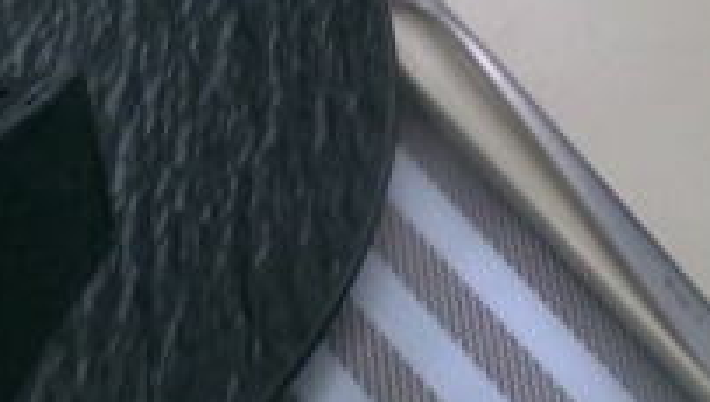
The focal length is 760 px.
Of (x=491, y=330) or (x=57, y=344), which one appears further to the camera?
(x=491, y=330)

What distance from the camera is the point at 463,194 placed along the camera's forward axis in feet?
0.608

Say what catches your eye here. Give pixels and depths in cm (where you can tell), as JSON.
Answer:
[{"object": "dark round plate", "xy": [12, 71]}, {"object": "fork", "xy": [568, 159], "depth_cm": 18.6}]

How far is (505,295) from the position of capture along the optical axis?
17.7 cm

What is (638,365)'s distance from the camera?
6.82 inches

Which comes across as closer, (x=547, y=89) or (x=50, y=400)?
(x=50, y=400)

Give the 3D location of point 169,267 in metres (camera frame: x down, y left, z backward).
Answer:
(0.013, 0.036, -0.156)

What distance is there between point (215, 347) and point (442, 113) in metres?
0.079

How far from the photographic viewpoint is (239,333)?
0.149m

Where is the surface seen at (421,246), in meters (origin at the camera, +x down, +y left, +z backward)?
(0.011, -0.016, -0.180)

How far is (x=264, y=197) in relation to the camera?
0.162 metres

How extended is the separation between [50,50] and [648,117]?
0.148 meters

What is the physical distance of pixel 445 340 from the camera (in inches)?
6.76

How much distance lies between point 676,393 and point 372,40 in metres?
0.108

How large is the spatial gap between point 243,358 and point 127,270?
30mm

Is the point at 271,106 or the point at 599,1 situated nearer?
the point at 271,106

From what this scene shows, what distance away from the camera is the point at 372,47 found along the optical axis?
17.2cm

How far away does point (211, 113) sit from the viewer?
6.74 inches
